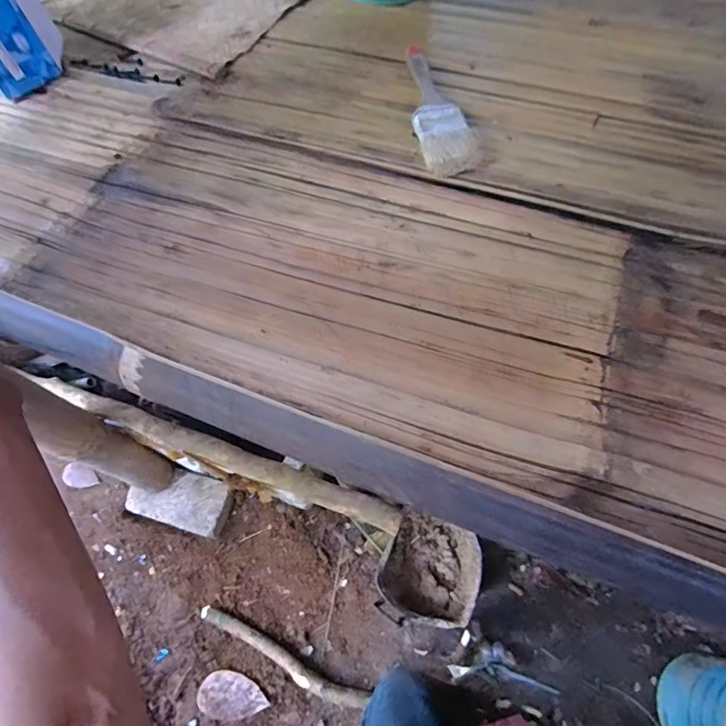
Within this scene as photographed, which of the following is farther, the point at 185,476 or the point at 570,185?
the point at 185,476

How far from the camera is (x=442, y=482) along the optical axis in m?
0.256

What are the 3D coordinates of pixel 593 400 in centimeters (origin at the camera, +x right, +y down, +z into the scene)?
(15.5, 2.5, 30.4)

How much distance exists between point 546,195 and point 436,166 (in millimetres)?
98

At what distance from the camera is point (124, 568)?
92.0 centimetres

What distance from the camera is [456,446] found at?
0.958 ft

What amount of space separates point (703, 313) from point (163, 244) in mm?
424

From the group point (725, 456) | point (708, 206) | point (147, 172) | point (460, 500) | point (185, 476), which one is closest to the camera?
point (460, 500)

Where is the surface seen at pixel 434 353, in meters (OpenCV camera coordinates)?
(0.051, -0.007, 0.325)

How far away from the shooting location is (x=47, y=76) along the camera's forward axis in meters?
0.479

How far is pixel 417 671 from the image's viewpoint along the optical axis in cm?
80.9

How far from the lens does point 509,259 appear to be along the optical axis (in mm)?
360

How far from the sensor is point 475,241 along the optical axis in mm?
371

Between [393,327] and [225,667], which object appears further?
[225,667]

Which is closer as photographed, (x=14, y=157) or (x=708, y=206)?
(x=708, y=206)

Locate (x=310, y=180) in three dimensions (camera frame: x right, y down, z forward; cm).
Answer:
(-4.8, -16.9, 41.7)

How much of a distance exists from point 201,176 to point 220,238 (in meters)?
0.086

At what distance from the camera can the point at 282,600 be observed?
0.869 meters

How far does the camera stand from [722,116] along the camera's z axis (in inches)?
16.63

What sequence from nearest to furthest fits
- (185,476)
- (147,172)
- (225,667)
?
1. (147,172)
2. (225,667)
3. (185,476)

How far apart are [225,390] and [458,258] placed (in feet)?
0.678

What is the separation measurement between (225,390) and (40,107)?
42.9 centimetres

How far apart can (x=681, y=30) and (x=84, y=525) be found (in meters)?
1.260
